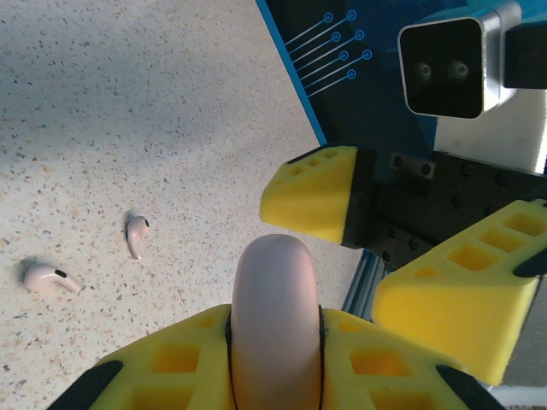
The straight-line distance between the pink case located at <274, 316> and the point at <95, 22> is 32.5 centimeters.
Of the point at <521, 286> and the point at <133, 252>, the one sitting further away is the point at <133, 252>.
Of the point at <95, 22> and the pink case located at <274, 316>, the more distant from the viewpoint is the point at <95, 22>.
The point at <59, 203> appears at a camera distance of 22.1 centimeters.
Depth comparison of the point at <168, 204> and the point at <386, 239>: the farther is the point at <168, 204>.
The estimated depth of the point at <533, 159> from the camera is 14.0 centimeters.
